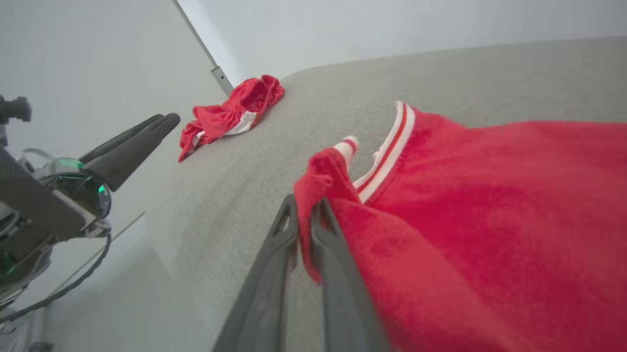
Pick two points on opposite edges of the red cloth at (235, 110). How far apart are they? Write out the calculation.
Physical size ≈ 23.0 cm
Edge pixels: (179, 139), (282, 87)
Size in pixels = √((282 − 179)² + (139 − 87)²) = 115 px
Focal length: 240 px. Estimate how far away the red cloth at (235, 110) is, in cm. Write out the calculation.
Distance from the camera = focal length × physical size / size in pixels = 240 × 23.0 / 115 = 48.0 cm
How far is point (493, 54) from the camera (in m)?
0.27
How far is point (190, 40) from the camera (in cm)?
93.4
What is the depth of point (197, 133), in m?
0.48
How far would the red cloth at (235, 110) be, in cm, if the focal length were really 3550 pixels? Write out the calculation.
Distance from the camera = focal length × physical size / size in pixels = 3550 × 23.0 / 115 = 710.0 cm
